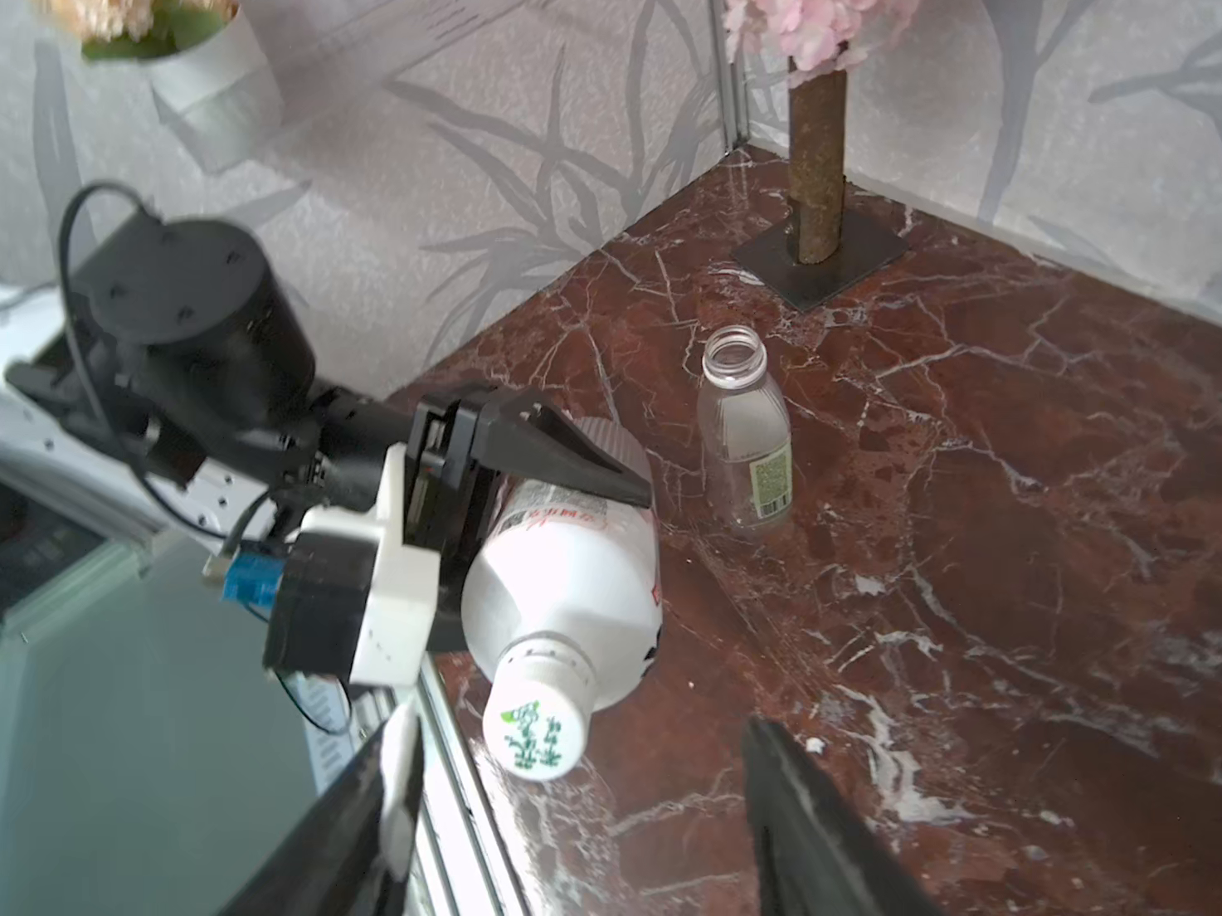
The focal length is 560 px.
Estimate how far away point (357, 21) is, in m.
0.589
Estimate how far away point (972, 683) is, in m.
0.386
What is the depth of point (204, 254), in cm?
20.6
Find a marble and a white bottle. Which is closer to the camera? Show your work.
Marble: pixel (1061, 610), depth ≈ 39.4 cm
White bottle: pixel (563, 578), depth ≈ 18.7 cm
Compare the depths: 18.7 < 39.4
Answer: white bottle
